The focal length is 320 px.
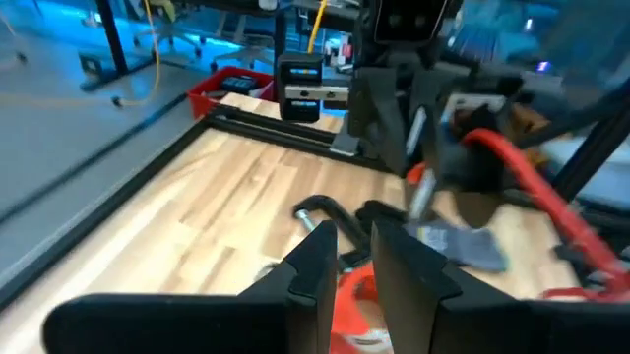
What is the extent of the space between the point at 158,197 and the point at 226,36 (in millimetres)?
2611

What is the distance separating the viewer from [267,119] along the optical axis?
2.400 feet

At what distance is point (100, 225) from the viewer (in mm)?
470

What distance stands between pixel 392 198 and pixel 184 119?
205.3cm

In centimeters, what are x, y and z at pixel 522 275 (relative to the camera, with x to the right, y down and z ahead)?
(31.9, 15.0, 49.3)

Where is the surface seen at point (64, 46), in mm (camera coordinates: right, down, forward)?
(-2414, -1272, 3001)

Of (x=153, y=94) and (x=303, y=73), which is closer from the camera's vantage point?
(x=303, y=73)

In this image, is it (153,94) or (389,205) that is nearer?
(389,205)

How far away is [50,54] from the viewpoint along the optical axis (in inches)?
111.52

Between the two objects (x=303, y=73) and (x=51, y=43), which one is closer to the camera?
(x=303, y=73)

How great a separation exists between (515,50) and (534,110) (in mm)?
347

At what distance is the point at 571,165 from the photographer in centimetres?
55.7

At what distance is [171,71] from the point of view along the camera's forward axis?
2.860 m

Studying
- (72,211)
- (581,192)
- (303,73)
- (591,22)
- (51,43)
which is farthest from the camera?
(51,43)

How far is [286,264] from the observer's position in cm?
7.2

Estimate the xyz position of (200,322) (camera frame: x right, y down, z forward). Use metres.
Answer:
(-0.013, 0.016, 0.035)

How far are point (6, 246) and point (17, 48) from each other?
8.102 feet

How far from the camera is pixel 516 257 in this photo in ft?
1.714

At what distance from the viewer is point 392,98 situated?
217mm

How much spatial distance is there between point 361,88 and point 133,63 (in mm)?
3310

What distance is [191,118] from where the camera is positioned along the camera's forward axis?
2.296m

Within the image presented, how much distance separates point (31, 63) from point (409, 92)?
11.770ft

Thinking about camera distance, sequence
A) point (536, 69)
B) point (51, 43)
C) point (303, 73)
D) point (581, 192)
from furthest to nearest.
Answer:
1. point (51, 43)
2. point (536, 69)
3. point (581, 192)
4. point (303, 73)
